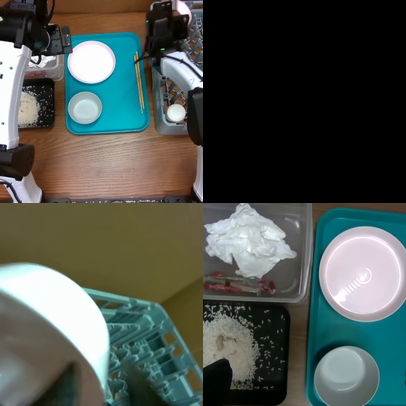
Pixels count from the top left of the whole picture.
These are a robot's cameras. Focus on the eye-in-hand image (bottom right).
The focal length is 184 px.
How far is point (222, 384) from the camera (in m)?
0.087
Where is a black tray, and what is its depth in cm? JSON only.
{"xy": [279, 372], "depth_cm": 36.9}
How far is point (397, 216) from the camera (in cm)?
37.4
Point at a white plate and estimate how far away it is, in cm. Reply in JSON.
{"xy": [365, 272], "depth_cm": 37.7}
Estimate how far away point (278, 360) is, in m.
0.369
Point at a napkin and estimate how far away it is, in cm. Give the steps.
Position in the image: (246, 239)
Edge pixels: (220, 259), (275, 225)
Apparent size = sqrt((275 - 220)^2 + (259 - 225)^2) = 65 px
Physical size ≈ 11.7 cm
Depth = focal length * physical size / apparent size = 184 * 11.7 / 65 = 33.1 cm
